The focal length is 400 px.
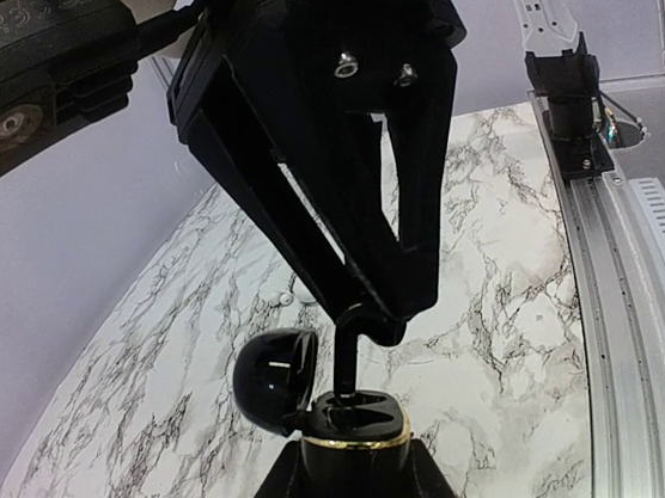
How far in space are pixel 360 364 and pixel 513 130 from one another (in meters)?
0.42

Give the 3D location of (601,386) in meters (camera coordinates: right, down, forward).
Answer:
(0.190, 0.099, 0.232)

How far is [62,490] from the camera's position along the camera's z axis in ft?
1.16

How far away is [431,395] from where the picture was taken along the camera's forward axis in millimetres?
293

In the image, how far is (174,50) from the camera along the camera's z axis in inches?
4.42

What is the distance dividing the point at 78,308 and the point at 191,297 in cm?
25.7

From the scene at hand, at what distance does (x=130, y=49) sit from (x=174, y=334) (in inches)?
19.45

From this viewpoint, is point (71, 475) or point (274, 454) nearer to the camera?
point (274, 454)

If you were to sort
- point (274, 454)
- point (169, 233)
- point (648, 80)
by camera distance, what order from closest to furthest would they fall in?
point (274, 454)
point (648, 80)
point (169, 233)

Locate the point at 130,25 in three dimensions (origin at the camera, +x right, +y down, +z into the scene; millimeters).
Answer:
(-42, -46, 68)

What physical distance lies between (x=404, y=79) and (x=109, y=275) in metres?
0.74

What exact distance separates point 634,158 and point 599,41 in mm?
296

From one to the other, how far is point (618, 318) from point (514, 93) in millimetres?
530

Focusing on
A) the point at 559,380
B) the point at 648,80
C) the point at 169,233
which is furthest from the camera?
the point at 169,233

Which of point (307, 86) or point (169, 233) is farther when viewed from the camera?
point (169, 233)

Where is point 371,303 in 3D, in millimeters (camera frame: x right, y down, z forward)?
(10, 14, 104)

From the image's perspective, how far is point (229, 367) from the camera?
416 millimetres

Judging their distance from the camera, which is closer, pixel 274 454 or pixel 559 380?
pixel 559 380

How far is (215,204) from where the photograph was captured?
80.9cm

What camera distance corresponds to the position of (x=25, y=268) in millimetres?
539

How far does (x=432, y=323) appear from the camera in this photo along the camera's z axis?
13.75 inches

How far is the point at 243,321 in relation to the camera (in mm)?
467

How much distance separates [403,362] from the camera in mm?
331
